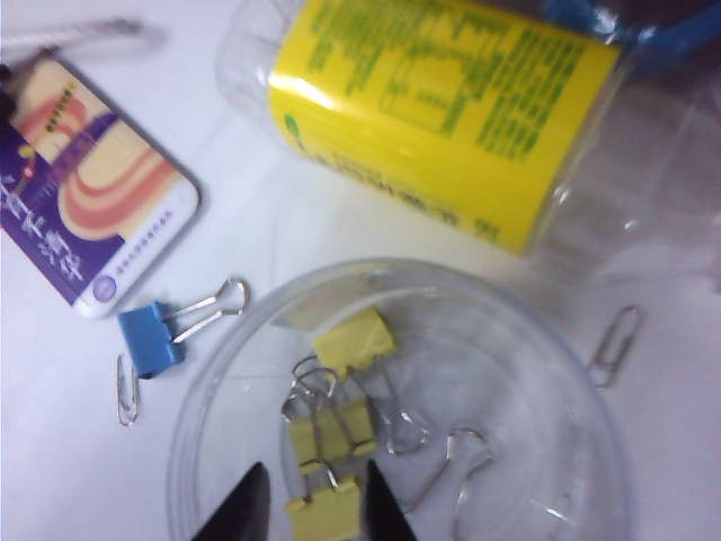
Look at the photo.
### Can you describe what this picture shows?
A gripper is over a clear round dish holding yellow binder clips, with a blue clip, paper clips, a colourful card-like item and a clear container with a yellow label around it on a white surface.

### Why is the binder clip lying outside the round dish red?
It's blue, not red.

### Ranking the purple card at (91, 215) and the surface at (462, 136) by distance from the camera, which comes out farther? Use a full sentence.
Of the two, the purple card at (91, 215) and the surface at (462, 136), the farther is the purple card at (91, 215).

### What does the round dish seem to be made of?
Clear plastic or glass

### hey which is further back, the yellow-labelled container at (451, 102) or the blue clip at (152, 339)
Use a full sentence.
Comparing the yellow-labelled container at (451, 102) with the blue clip at (152, 339), the object at greater depth is the blue clip.

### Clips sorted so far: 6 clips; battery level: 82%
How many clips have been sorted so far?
So far, 6 clips have been sorted.

